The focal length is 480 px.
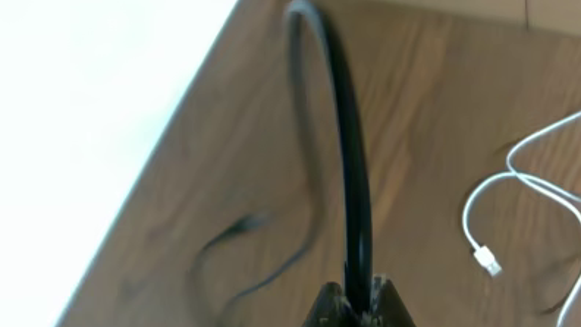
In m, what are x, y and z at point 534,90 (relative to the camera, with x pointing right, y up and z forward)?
(0.252, 0.076, 0.463)

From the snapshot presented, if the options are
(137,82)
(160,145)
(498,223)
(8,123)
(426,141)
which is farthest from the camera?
(160,145)

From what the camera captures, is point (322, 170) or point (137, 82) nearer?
point (322, 170)

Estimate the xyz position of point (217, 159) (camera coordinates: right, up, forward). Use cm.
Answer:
(-9.1, 0.6, 63.3)

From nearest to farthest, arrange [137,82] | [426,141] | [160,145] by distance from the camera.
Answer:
1. [426,141]
2. [137,82]
3. [160,145]

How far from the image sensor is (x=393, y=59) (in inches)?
21.99

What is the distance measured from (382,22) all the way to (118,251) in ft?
1.48

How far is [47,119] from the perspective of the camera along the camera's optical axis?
22.31 inches

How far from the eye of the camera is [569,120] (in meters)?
0.44

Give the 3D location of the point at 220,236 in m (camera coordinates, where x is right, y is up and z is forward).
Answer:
(-0.081, -0.088, 0.586)

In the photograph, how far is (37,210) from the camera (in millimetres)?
589

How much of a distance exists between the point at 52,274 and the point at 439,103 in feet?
1.69

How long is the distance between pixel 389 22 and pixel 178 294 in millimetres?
417

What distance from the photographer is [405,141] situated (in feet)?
1.69

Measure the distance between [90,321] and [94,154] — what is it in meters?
0.21

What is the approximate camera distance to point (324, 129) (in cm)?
57.1

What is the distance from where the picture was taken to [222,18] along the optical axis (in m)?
0.71

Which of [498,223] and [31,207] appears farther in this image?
[31,207]

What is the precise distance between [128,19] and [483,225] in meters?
0.47

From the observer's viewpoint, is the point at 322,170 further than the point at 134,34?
No

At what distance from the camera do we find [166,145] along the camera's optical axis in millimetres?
683

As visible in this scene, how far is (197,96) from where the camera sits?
0.69m

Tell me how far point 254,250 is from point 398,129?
0.21 meters
